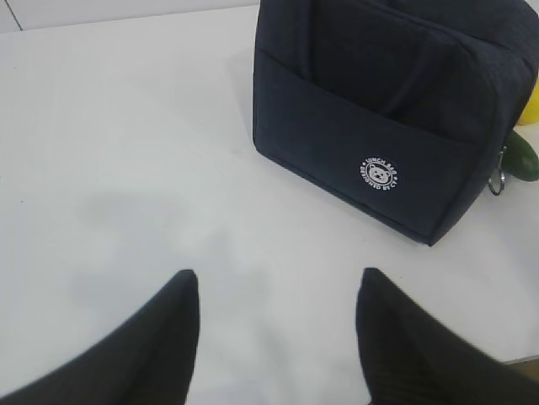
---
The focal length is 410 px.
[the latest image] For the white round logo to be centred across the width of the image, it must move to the left.
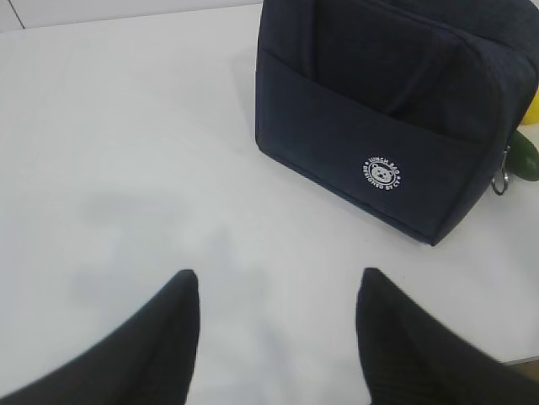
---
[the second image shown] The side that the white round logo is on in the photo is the right.
